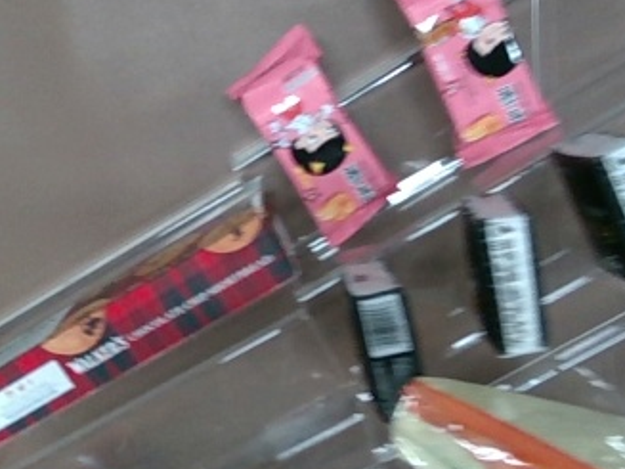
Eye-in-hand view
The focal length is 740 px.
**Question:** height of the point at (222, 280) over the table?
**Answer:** Measured up from the table, the point at (222, 280) is at 4.4 inches.

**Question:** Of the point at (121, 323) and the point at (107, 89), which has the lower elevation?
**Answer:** The one that's lower is the point at (107, 89).

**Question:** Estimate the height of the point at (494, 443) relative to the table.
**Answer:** The point at (494, 443) is 7.6 inches above the table.

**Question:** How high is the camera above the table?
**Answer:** The lens's height over the table is 20.0 inches.

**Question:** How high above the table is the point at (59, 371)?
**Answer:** Relative to the table, the height of the point at (59, 371) is 4.4 inches.

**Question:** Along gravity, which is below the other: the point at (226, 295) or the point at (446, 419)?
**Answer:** The one that's lower is the point at (226, 295).

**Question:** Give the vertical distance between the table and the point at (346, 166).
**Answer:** Relative to the table, the height of the point at (346, 166) is 2.6 inches.

